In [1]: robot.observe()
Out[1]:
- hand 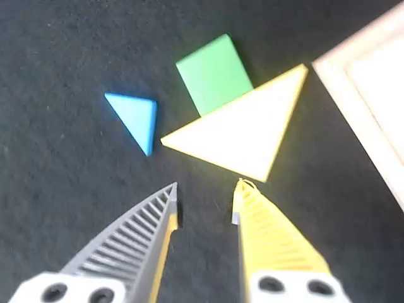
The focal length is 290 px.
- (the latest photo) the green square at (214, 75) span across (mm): 34
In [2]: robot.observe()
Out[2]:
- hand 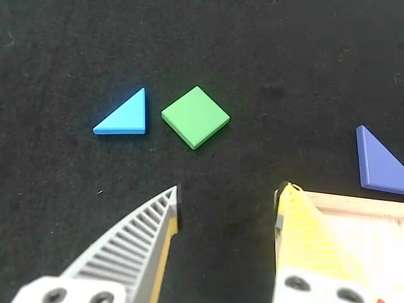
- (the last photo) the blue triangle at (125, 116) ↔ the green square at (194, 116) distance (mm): 47
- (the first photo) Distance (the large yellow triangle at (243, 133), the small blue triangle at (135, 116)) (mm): 69
